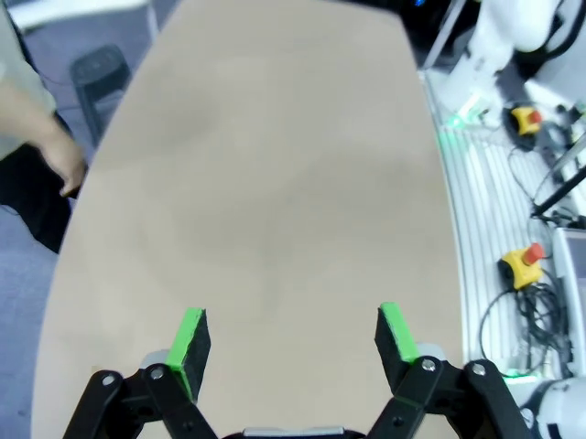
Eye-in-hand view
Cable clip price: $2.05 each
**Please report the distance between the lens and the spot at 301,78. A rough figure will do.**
61 cm

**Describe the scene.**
A black gripper with green-tipped fingers is open above a bare tan table. A person stands at the left, partly in view. At the right are cables, yellow boxes with red buttons and part of a white robot arm on a metal surface.

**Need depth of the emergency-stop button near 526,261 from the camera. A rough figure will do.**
57 cm

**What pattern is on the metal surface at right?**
Parallel lines or grooves

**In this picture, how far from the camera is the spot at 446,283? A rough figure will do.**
46 cm

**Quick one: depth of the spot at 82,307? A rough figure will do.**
38 cm

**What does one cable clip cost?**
One cable clip costs $2.05.

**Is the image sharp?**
No, the image looks somewhat soft and blurry.

